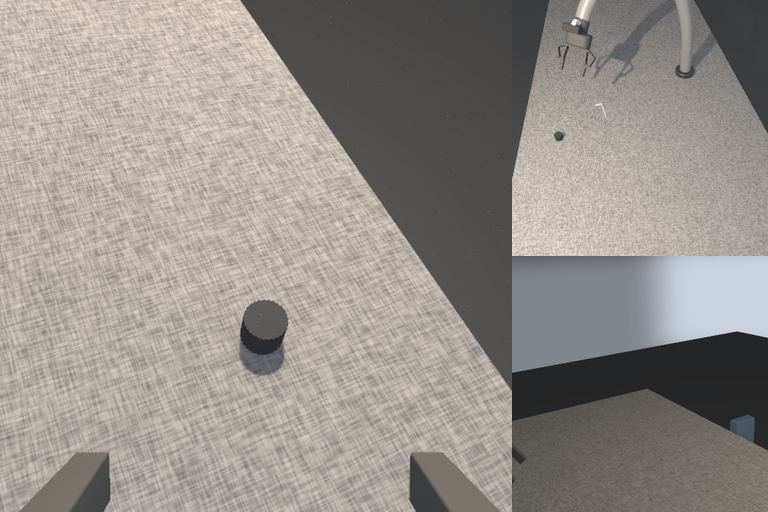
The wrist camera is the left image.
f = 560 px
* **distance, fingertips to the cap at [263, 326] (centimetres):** 23
